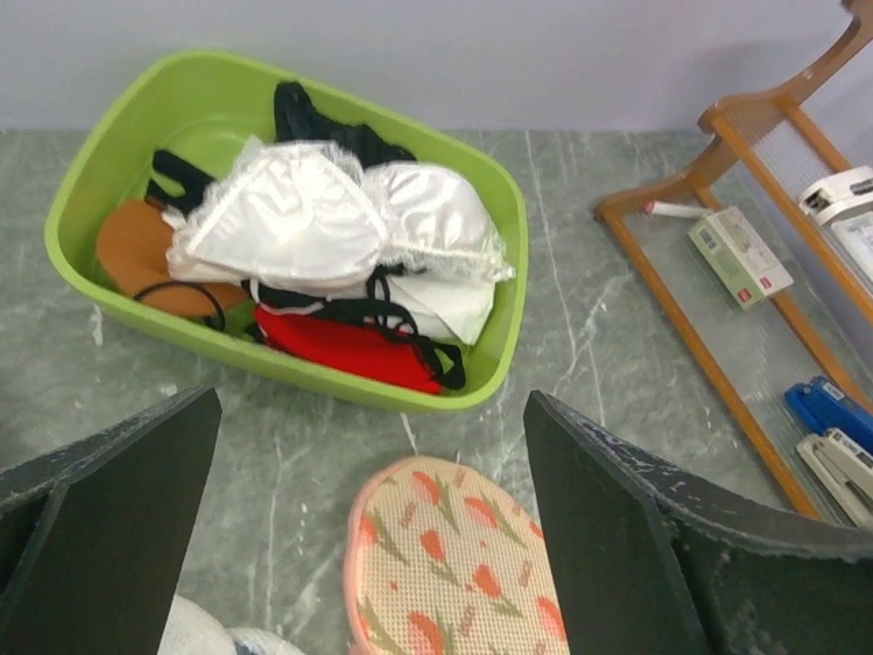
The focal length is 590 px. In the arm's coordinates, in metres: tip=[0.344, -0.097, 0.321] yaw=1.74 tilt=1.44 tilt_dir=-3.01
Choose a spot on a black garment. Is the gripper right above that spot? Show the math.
Black garment: pixel (300, 123)
Going straight down, the gripper lands at: (256, 580)
Gap right in the image ≈ -0.019 m (as if seen from straight overhead; perspective puts the point's pixel right of the landing spot)
Gap up in the image ≈ 0.343 m
Image right, in the arm's axes = (cos(yaw), sin(yaw)) = (cos(1.74), sin(1.74)) = (-0.168, 0.986)
Image up, in the arm's axes = (-sin(yaw), cos(yaw)) = (-0.986, -0.168)
Move = gap right × image right + gap up × image up = -0.019 × (-0.168, 0.986) + 0.343 × (-0.986, -0.168) = (-0.335, -0.076) m
Goal = tip + move = (0.344, -0.097) + (-0.335, -0.076) = (0.009, -0.173) m
Distance to move = √((-0.335)² + (-0.076)²) = 0.344 m
Lined up (within 0.02 m)? 0.344 ≥ 0.02, so no
